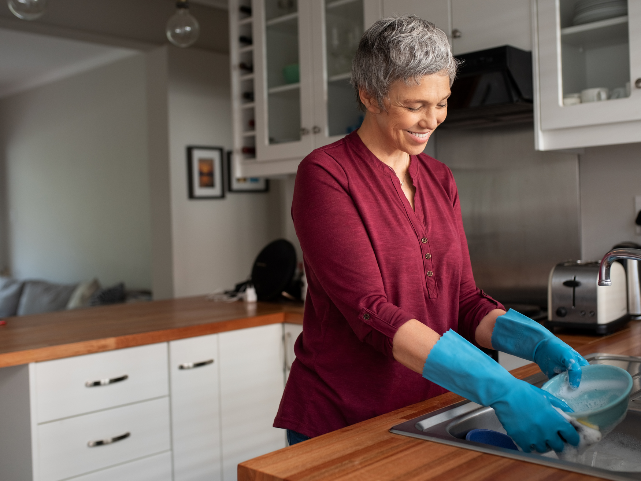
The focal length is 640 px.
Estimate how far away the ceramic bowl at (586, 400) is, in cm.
105.5
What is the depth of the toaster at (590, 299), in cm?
186.8
